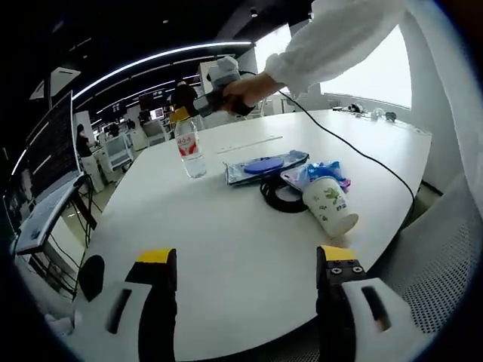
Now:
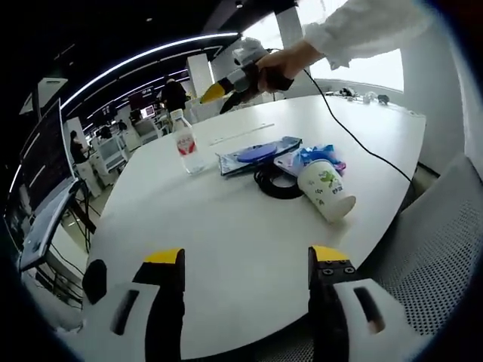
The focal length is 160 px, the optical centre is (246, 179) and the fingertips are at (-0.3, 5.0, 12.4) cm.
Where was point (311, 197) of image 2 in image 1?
[315, 213]
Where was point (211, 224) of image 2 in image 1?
[214, 231]
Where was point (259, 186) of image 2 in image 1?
[264, 198]
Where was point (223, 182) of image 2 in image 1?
[228, 191]
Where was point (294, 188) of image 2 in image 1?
[299, 203]
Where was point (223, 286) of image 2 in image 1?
[222, 293]
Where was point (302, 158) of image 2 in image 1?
[308, 174]
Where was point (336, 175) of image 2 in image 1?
[341, 192]
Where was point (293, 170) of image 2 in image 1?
[299, 185]
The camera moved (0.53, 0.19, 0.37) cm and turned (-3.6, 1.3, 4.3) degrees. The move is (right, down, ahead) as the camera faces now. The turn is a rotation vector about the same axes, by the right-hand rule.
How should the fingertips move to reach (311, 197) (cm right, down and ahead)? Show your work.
Same point in image 1: (315, 213)
Lens distortion: small
With the camera's turn undone = (315, 213) rotated by (3.6, -1.3, -4.3) degrees = (312, 197)
Parallax in x = 312 - 311 = 1 px, too small to triangulate
Depth by eye: about 22.5 cm
Right of the camera: about 9.8 cm
Down from the camera: about 2.8 cm
Offset = (right, down, depth) - fingertips = (9.8, 2.8, 22.5) - (-0.3, 5.0, 12.4) = (10.1, -2.2, 10.1) cm
Between the fingers? no
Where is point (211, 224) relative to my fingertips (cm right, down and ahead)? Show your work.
Same point in image 1: (214, 231)
Lens distortion: small
With the camera's turn undone = (214, 231) rotated by (3.6, -1.3, -4.3) degrees = (214, 223)
Parallax in x = 214 - 211 = 3 px, too small to triangulate
Depth by eye: about 25.8 cm
Right of the camera: about -5.8 cm
Down from the camera: about 7.6 cm
Offset = (right, down, depth) - fingertips = (-5.8, 7.6, 25.8) - (-0.3, 5.0, 12.4) = (-5.5, 2.6, 13.4) cm
Between the fingers? no
